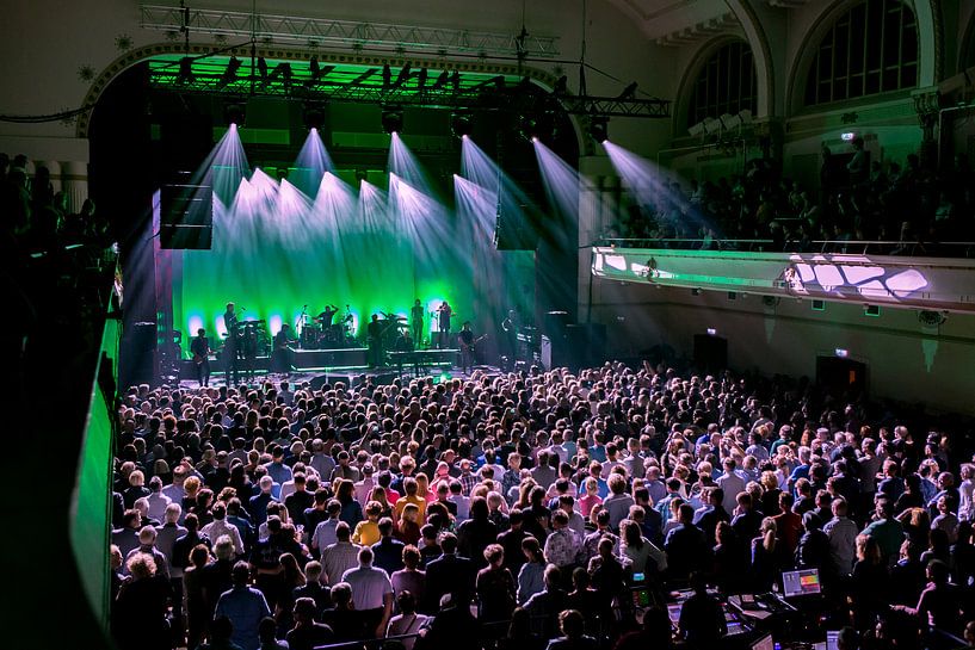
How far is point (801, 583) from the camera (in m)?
6.922
